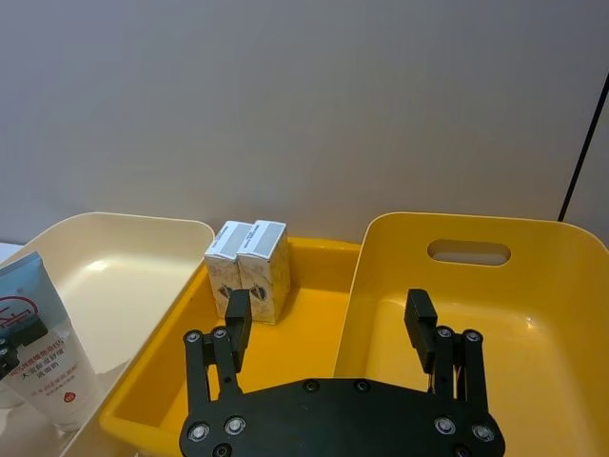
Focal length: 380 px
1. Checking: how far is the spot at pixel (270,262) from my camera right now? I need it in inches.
roughly 15 in
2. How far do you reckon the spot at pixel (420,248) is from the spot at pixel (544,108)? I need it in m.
roughly 0.17 m
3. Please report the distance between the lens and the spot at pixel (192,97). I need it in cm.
roughly 37 cm
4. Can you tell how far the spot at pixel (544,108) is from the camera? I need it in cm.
roughly 29 cm
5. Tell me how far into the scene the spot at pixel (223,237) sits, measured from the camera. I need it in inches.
roughly 16 in
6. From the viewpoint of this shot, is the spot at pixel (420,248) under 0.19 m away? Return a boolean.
false
